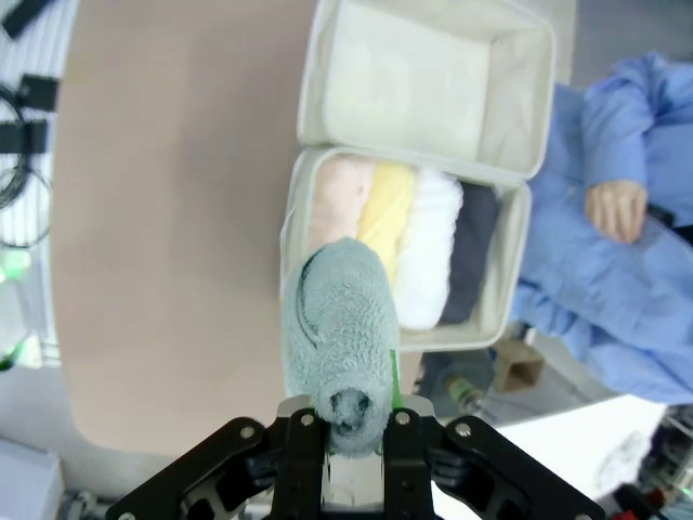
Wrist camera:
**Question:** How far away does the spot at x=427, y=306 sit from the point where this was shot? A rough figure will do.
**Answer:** 50 centimetres from the camera.

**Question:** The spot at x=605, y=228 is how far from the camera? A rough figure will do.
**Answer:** About 44 centimetres from the camera.

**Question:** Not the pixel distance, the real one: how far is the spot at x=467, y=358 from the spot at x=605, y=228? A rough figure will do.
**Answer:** 103 centimetres

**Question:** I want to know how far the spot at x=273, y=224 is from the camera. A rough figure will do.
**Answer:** Approximately 52 centimetres.

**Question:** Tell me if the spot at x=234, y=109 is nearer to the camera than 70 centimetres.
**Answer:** yes

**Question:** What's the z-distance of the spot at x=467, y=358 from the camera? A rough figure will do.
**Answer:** Roughly 139 centimetres.

